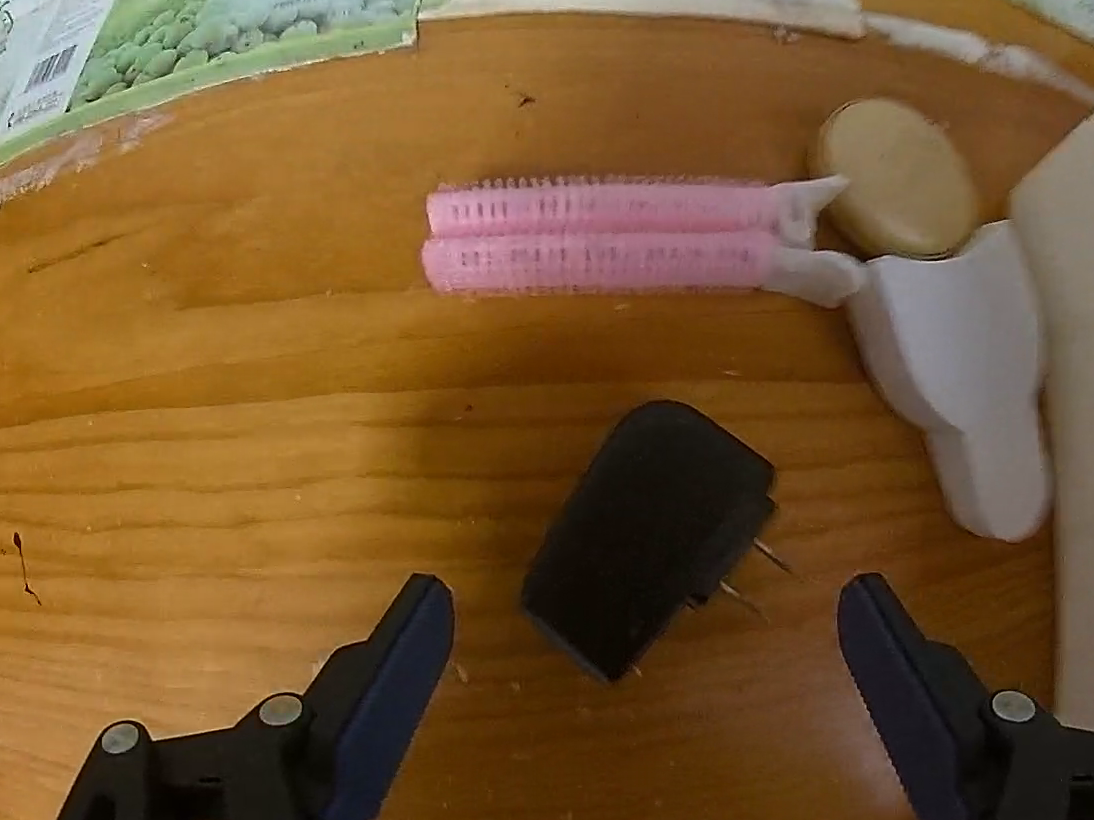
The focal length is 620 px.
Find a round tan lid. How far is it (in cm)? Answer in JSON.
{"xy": [899, 179], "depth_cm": 15.1}
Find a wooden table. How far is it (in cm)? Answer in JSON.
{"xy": [189, 454], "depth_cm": 13.2}
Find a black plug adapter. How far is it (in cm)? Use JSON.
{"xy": [644, 539], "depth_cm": 12.2}
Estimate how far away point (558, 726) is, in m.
0.136
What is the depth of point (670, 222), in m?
0.134
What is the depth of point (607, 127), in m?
0.159
